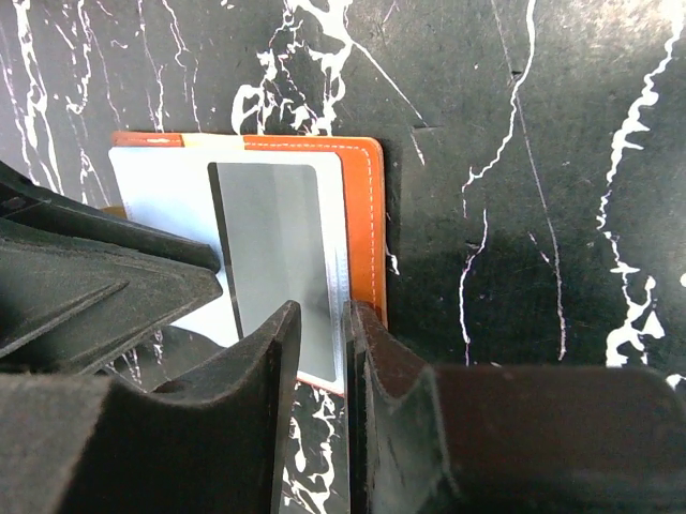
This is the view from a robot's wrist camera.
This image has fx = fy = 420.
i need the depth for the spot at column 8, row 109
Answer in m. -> Around 0.293 m.
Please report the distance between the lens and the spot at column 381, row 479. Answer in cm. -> Around 6.6 cm.
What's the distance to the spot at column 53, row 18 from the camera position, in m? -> Around 0.219 m.
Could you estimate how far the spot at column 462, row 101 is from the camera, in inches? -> Around 4.4 in.
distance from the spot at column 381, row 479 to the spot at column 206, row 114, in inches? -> Around 6.2 in.
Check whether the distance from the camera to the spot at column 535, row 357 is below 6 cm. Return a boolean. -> False
